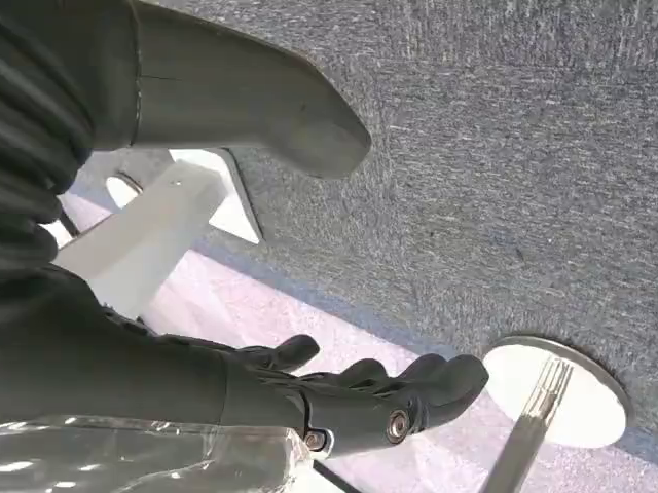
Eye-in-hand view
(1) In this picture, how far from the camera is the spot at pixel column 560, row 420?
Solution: 101.0 cm
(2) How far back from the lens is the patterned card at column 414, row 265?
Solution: I can't find the patterned card in this picture.
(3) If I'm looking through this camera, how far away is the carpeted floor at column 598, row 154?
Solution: 61.6 cm
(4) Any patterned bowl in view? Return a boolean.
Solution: False
